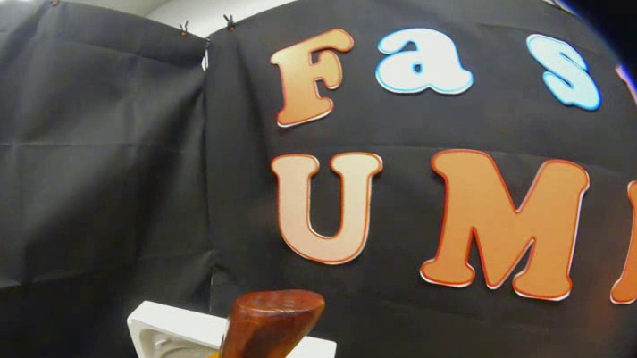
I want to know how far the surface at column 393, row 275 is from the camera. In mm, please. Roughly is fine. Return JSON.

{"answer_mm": 621}

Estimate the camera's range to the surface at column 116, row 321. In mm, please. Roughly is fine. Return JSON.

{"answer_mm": 618}

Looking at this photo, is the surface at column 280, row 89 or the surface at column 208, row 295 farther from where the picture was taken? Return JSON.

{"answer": "surface at column 208, row 295"}

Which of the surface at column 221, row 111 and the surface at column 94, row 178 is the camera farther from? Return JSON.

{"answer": "surface at column 221, row 111"}

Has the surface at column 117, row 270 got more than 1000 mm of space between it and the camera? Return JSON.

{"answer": false}

